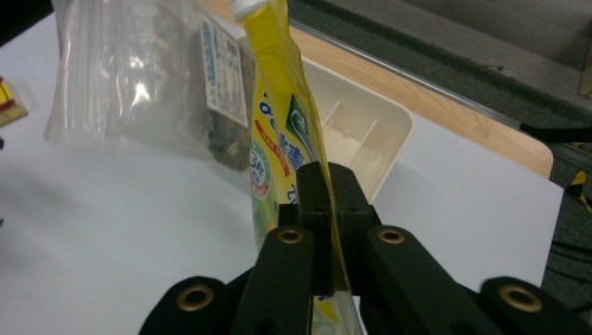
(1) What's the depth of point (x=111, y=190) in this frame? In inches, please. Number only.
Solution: 14.6
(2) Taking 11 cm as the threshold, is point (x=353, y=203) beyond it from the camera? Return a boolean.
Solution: False
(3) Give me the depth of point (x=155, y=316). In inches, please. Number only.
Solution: 2.0
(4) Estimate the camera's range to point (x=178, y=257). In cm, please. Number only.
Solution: 33.9
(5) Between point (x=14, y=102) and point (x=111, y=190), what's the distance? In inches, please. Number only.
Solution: 7.5
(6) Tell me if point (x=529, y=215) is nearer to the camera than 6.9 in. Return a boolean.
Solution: False
